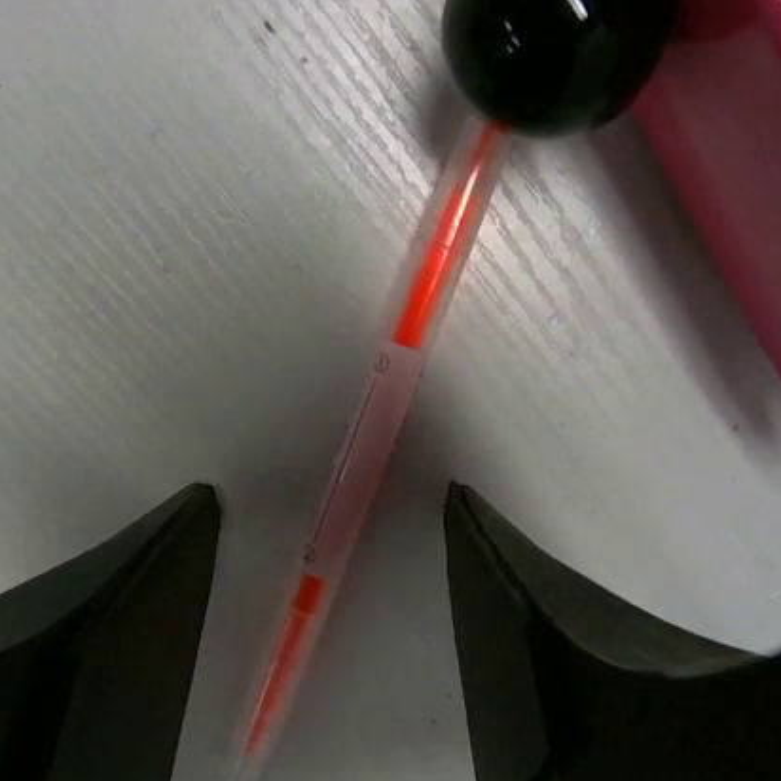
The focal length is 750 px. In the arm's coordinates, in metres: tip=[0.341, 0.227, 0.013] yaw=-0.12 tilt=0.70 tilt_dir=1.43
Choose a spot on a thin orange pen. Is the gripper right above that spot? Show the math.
Thin orange pen: pixel (380, 380)
Where the gripper would land: (329, 499)
Offset right in the picture ~ 0.009 m
Offset up in the picture ~ 0.025 m
Picture right, in the arm's axes = (cos(yaw), sin(yaw)) = (cos(-0.12), sin(-0.12)) = (0.993, -0.120)
Picture up, in the arm's axes = (-sin(yaw), cos(yaw)) = (0.120, 0.993)
Move = offset right * picture right + offset up * picture up = 0.009 * (0.993, -0.120) + 0.025 * (0.120, 0.993) = (0.012, 0.024) m
New position = tip + move = (0.341, 0.227) + (0.012, 0.024) = (0.353, 0.251) m
Distance to move = sqrt(0.012**2 + 0.024**2) = 0.027 m
Lined up (within 0.02 m)? 0.027 >= 0.02, so no
